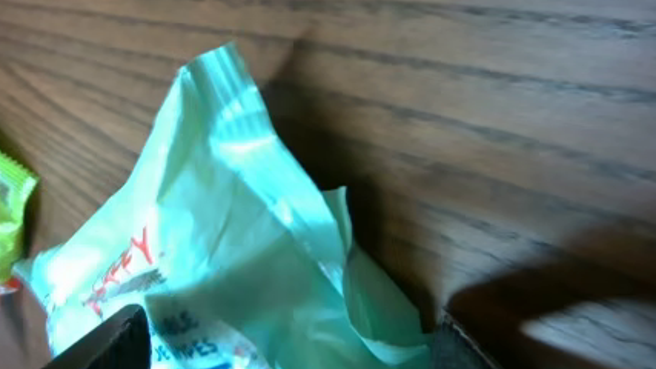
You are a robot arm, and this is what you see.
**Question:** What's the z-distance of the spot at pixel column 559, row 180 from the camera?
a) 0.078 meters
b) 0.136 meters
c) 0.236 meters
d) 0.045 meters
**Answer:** a

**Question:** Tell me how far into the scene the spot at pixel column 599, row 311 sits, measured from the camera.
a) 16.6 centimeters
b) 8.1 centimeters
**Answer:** b

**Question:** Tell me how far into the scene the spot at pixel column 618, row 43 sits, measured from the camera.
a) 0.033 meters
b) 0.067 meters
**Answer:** b

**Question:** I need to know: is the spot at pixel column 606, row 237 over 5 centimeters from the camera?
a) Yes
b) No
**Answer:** a

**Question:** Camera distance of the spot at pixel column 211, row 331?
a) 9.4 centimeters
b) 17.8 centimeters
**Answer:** a

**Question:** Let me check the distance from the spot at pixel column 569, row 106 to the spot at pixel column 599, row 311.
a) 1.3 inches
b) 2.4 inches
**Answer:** a

